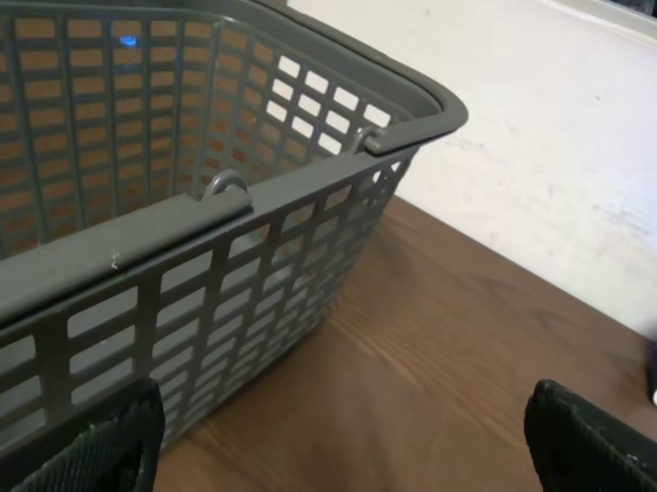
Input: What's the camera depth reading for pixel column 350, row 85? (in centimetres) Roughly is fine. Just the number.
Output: 39
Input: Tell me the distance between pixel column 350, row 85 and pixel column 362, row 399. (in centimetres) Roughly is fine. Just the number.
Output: 30
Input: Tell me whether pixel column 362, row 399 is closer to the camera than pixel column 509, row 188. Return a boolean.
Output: True
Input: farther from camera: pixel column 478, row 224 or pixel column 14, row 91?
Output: pixel column 478, row 224
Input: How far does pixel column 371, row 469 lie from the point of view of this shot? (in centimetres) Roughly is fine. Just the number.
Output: 38
